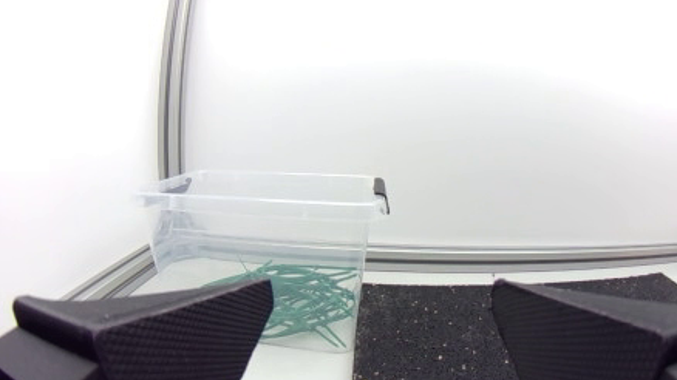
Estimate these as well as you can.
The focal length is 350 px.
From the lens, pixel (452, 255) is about 584mm away.
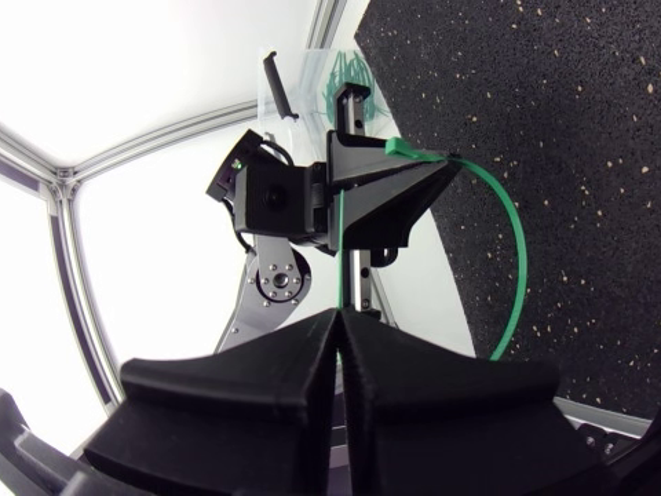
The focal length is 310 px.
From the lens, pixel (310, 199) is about 201mm away.
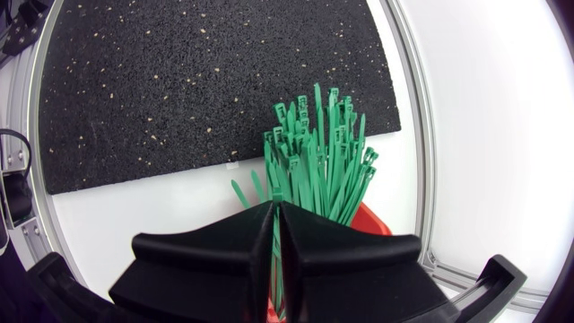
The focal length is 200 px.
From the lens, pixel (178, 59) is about 199mm away.
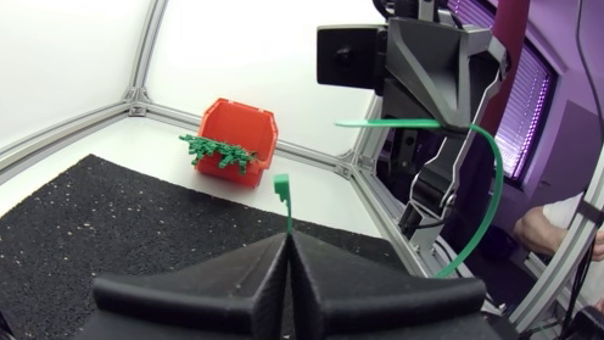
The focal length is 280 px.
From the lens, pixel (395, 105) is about 145mm away.
